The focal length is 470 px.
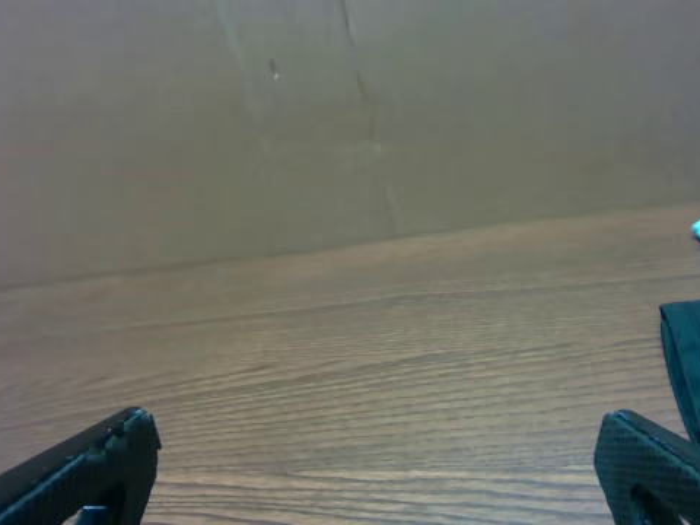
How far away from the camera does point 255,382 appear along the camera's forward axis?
42.8cm

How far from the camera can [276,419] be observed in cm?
38.0

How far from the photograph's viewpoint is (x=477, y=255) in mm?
541

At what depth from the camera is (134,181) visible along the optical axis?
68.4 cm

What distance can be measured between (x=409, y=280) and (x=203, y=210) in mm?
329

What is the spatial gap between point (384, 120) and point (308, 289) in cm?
22.4

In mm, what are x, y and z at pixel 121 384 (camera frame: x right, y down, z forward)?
(-225, 121, 480)

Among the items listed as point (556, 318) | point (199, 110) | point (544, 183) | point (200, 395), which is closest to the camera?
point (556, 318)

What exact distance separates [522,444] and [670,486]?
252mm

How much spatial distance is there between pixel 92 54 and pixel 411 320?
519 millimetres

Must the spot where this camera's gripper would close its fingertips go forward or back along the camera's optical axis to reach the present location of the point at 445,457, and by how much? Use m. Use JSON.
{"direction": "forward", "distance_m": 0.211}

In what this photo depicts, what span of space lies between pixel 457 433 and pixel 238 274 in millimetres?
416

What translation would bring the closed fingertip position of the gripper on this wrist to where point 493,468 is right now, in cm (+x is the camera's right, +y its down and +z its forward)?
(8.4, 9.4, 19.4)

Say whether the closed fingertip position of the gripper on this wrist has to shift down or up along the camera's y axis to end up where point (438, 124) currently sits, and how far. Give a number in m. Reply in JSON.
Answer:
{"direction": "up", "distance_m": 0.200}

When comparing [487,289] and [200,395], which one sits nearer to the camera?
[200,395]

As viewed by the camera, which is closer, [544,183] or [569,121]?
[569,121]

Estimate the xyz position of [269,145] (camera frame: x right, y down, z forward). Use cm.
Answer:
(-10.3, -15.2, 61.7)

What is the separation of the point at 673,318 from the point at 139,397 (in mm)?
466

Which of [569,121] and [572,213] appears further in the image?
[572,213]

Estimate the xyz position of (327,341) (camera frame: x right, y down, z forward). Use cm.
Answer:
(-2.1, 7.7, 46.0)

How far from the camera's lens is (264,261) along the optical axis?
0.676 meters

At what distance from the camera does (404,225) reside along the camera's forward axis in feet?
2.075

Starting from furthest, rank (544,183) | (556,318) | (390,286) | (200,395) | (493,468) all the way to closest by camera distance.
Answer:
(544,183) > (390,286) > (200,395) > (556,318) > (493,468)

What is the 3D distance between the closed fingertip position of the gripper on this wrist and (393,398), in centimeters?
28.3

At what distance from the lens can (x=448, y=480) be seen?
0.950ft

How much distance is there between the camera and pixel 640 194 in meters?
0.550

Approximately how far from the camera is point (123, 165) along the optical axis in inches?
26.62
